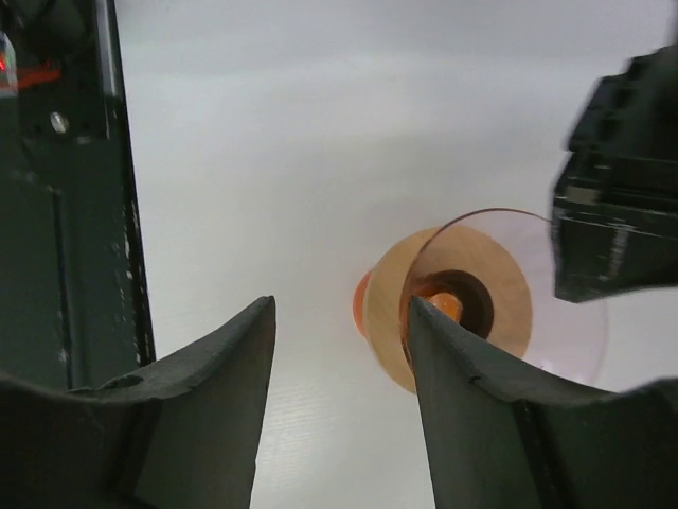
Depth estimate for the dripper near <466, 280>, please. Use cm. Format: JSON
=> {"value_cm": 28.4}
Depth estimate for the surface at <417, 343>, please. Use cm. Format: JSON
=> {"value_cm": 13.0}
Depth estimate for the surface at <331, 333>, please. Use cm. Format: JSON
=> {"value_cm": 40.6}
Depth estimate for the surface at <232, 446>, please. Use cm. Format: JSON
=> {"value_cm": 9.3}
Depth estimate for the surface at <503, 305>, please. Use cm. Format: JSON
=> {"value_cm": 29.2}
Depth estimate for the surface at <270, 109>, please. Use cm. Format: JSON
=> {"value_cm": 42.2}
